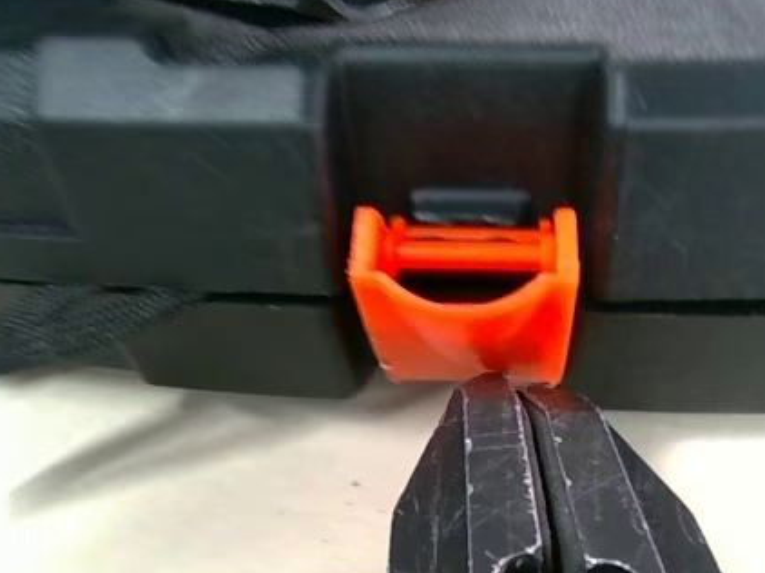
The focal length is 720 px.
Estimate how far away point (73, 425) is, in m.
0.131
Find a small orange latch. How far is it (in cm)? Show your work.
Position in the image: (515, 334)
Opposite edges: (354, 294), (575, 296)
Span in the image = sqrt((575 - 354)^2 + (296 - 294)^2) = 221 px
Actual span ≈ 2.8 cm
Depth = focal length * actual span / span in the image = 720 * 2.8 / 221 = 9.1 cm
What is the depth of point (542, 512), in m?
0.065
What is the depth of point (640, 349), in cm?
10.6
